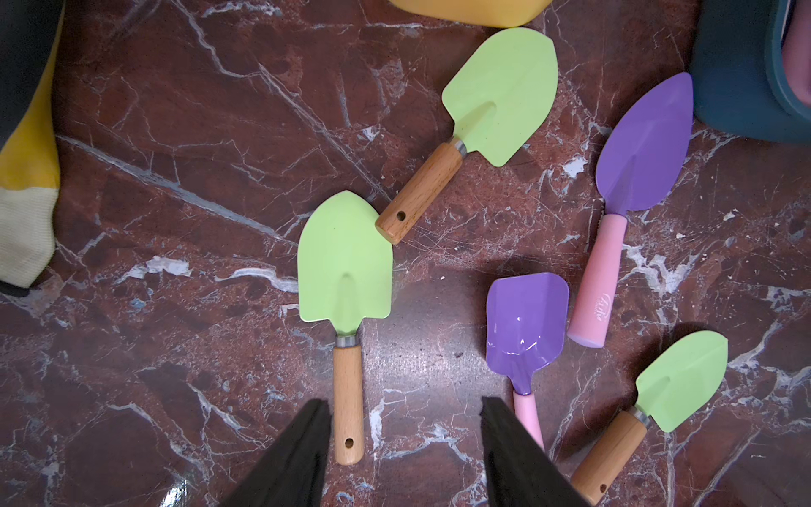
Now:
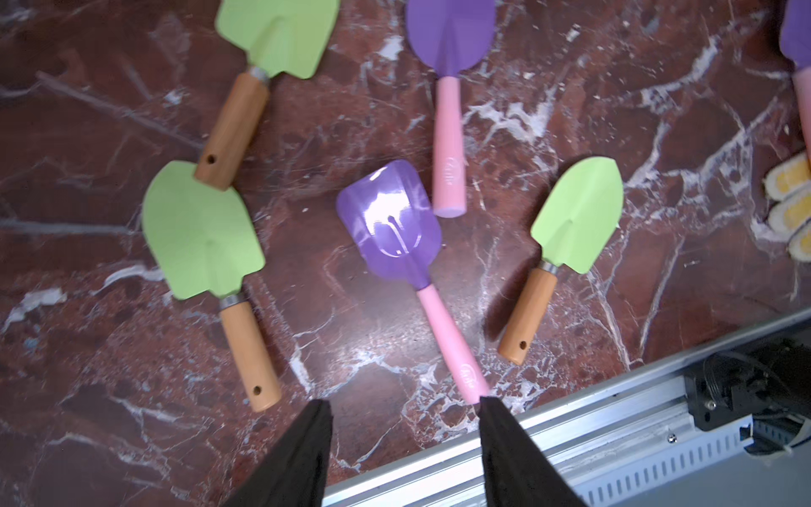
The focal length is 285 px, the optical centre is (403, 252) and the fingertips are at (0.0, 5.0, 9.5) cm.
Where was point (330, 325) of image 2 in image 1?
[421, 392]
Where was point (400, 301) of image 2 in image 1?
[494, 395]
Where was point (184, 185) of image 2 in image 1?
[351, 218]
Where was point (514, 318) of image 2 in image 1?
[596, 454]
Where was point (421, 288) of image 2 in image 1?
[524, 394]
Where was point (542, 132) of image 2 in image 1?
[673, 289]
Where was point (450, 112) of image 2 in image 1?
[614, 250]
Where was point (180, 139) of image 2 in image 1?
[359, 171]
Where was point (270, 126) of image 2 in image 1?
[444, 193]
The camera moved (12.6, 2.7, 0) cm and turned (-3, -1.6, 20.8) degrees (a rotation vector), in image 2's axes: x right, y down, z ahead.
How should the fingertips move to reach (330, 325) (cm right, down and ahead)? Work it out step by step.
Match in image 1: (421, 392)
Lens distortion: small
With the camera's turn undone = (421, 392) rotated by (3, 1.6, -20.8) degrees = (473, 358)
Parallax in x = 473 − 330 = 143 px
Pixels from centre = 473 − 403 = 70 px
Depth = (focal length × move right − pixels from centre × move ahead) ÷ parallax = (285 × 12.6 − 70 × 0) ÷ 143 = (3591 − 0) ÷ 143 = 3591 ÷ 143 = 25.1 cm
Right of the camera ≈ -6.5 cm
Down from the camera ≈ 6.1 cm
Offset = (right, down, depth) − fingertips = (-6.5, 6.1, 25.1) − (0.0, 5.0, 9.5) = (-6.5, 1.1, 15.6) cm
Between the fingers? no
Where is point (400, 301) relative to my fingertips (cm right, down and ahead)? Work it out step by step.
Match in image 1: (494, 395)
Lens distortion: small
With the camera's turn undone = (494, 395) rotated by (3, 1.6, -20.8) degrees = (543, 336)
Parallax in x = 543 − 400 = 143 px
Pixels from centre = 543 − 403 = 140 px
Depth = (focal length × move right − pixels from centre × move ahead) ÷ parallax = (285 × 12.6 − 140 × 0) ÷ 143 = (3591 − 0) ÷ 143 = 3591 ÷ 143 = 25.1 cm
Right of the camera ≈ -0.3 cm
Down from the camera ≈ 4.1 cm
Offset = (right, down, depth) − fingertips = (-0.3, 4.1, 25.1) − (0.0, 5.0, 9.5) = (-0.3, -0.9, 15.6) cm
Between the fingers? no
